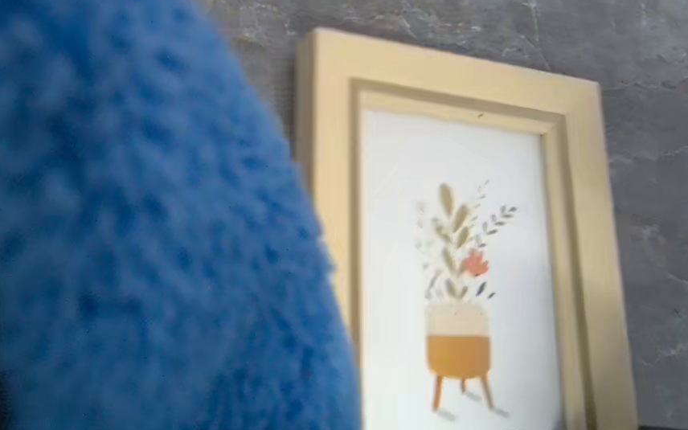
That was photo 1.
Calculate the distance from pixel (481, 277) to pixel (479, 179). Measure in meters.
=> 0.038
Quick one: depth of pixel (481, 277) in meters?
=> 0.240
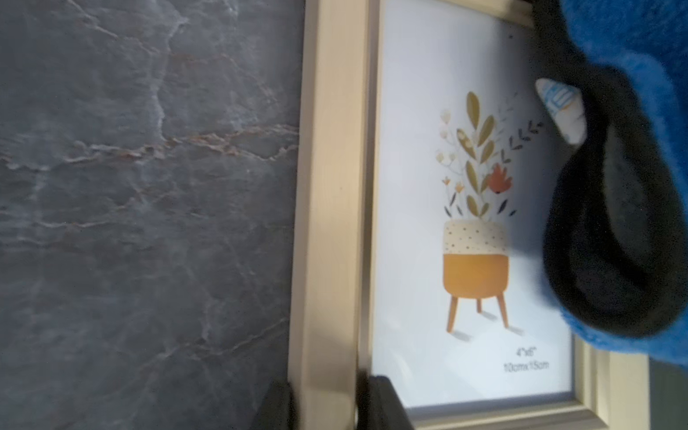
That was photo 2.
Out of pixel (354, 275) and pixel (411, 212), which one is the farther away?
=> pixel (411, 212)
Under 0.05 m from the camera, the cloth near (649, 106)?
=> No
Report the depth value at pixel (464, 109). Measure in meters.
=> 0.128
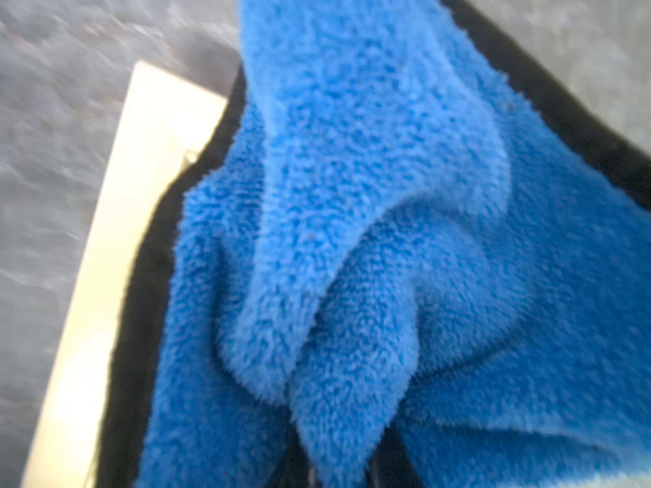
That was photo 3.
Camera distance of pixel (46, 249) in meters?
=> 0.107
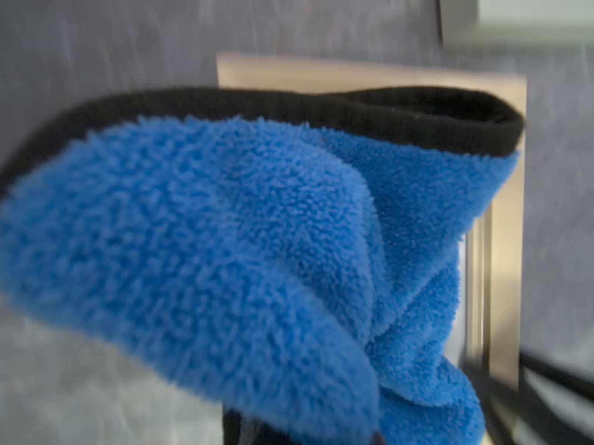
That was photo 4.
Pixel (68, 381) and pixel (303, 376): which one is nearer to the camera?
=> pixel (303, 376)
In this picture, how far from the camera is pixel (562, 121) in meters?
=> 0.148
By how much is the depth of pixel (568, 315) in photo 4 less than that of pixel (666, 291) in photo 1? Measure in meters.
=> 0.137
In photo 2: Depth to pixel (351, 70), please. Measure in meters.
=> 0.096
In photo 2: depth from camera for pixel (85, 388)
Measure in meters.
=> 0.079
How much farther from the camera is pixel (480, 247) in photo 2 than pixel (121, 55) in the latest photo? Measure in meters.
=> 0.032
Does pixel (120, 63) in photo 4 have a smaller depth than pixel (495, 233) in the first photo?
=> Yes
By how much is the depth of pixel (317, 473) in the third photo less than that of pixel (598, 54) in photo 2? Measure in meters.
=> 0.056
